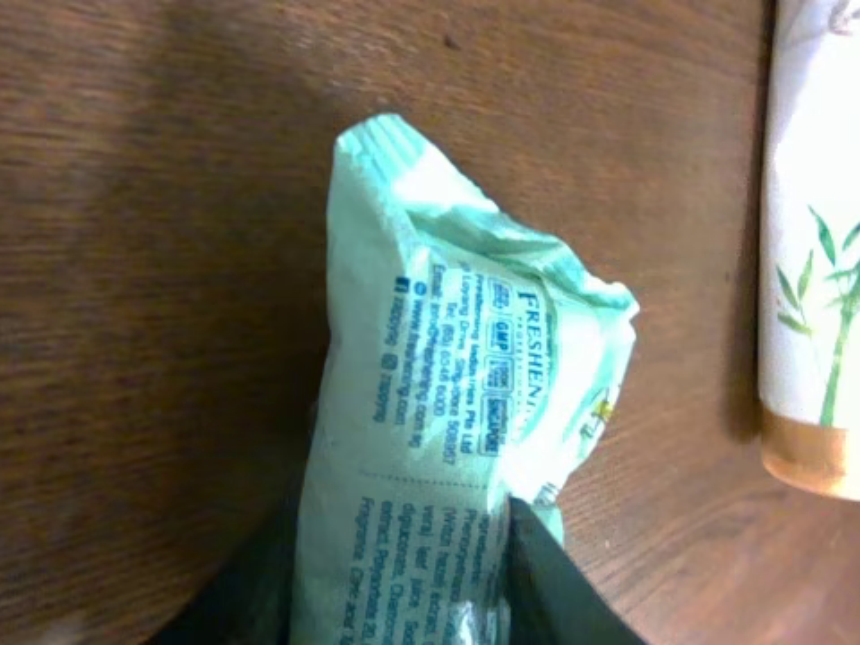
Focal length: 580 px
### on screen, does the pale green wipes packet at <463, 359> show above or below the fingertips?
above

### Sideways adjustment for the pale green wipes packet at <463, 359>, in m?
0.010 right

